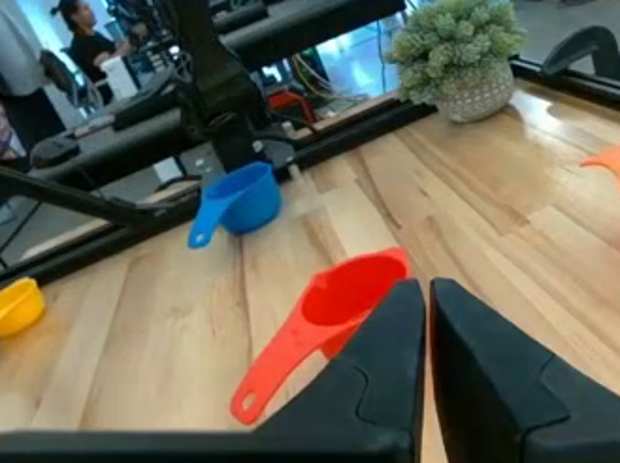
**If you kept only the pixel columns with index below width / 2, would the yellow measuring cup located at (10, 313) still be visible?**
Yes.

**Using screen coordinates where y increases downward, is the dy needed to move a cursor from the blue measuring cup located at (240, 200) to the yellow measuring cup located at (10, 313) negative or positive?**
Positive.

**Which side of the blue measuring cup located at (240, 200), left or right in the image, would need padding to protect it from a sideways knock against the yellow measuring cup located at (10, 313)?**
Left.

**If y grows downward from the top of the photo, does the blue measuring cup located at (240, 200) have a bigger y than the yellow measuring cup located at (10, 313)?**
No.

